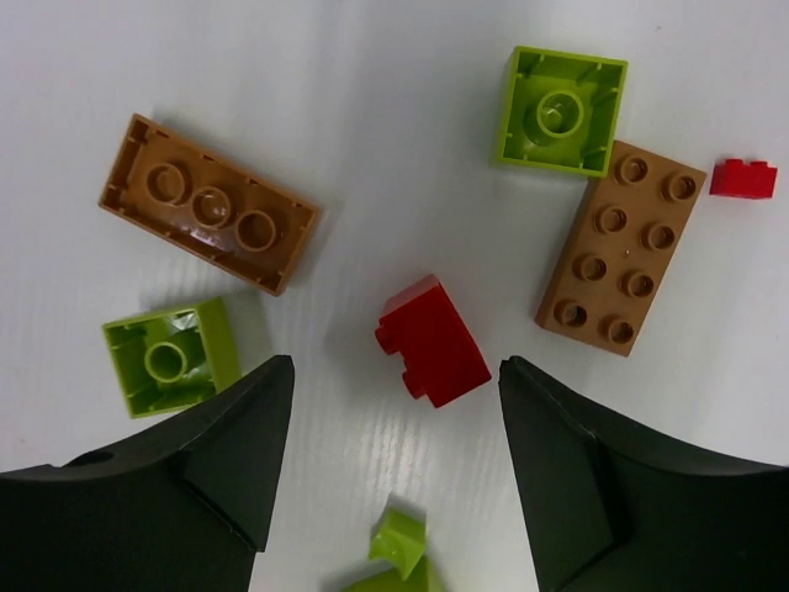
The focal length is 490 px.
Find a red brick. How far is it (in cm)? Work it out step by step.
Position in the image: (430, 338)
Opposite edges: (403, 359), (464, 324)
Span in the image = √((464 − 403)² + (359 − 324)²) = 70 px
Real span ≈ 2.0 cm
Depth = focal length × real span ÷ span in the image = 490 × 2.0 ÷ 70 = 14.0 cm
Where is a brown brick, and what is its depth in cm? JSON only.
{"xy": [621, 248], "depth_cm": 15.3}
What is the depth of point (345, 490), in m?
0.178
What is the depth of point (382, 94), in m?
0.156
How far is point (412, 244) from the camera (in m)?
0.163
